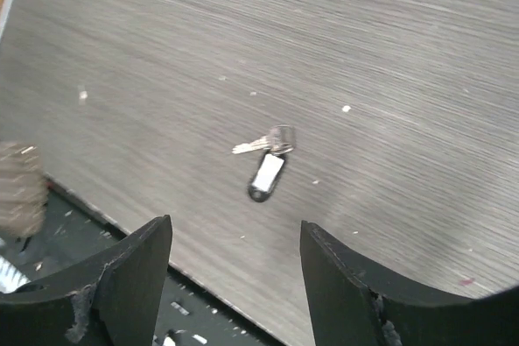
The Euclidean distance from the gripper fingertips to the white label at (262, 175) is 144 mm.
